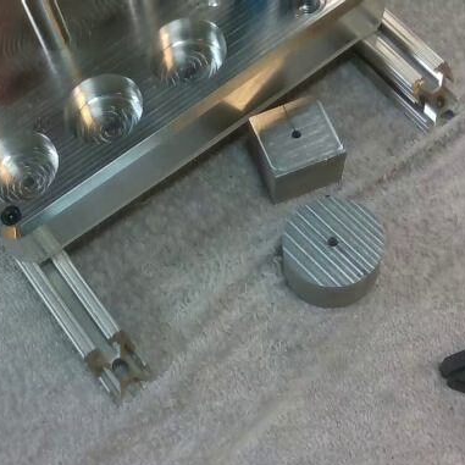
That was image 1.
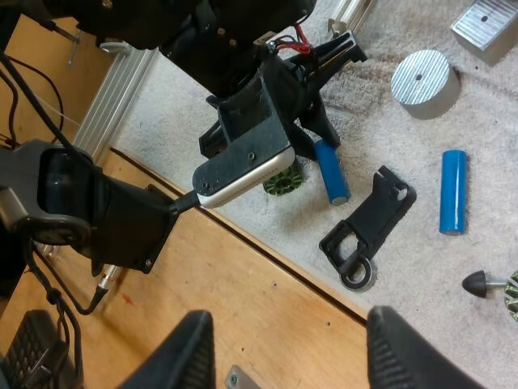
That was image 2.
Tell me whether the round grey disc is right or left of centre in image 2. right
